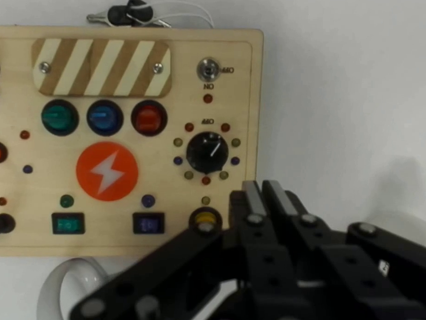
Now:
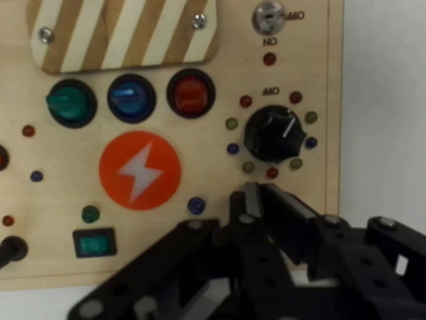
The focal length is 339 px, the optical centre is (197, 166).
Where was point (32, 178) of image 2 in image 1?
[24, 171]
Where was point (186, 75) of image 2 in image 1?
[146, 104]
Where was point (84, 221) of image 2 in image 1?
[62, 206]
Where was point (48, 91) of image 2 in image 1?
[42, 107]
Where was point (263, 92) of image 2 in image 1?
[202, 122]
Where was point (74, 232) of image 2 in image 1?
[53, 214]
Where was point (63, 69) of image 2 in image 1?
[55, 92]
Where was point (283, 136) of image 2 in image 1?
[210, 155]
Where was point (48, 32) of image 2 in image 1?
[46, 65]
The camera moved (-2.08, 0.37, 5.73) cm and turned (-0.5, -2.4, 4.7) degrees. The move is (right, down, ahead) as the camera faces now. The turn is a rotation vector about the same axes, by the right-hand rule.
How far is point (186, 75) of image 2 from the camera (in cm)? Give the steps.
Match in image 1: (146, 104)
Lens distortion: small
Without the rotation = (146, 104) rotated by (0.5, 2.4, -4.7) degrees = (155, 105)
Shift in x = 155 - 186 = -31 px
Pixels from centre = 155 - 197 = -42 px
Depth = (focal length * move right - pixels from centre * move ahead) / shift = (339 * (-2.08) - (-42) * 5.73) / (-31) = (-705.12 - (-240.66)) / (-31) = -464.46 / (-31) = 15.0 cm
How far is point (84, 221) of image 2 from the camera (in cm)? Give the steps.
Match in image 1: (62, 206)
Lens distortion: small
Without the rotation = (62, 206) rotated by (0.5, 2.4, -4.7) degrees = (82, 213)
Shift in y = 213 - 221 = -8 px, too small to triangulate
Depth ~ 17.2 cm
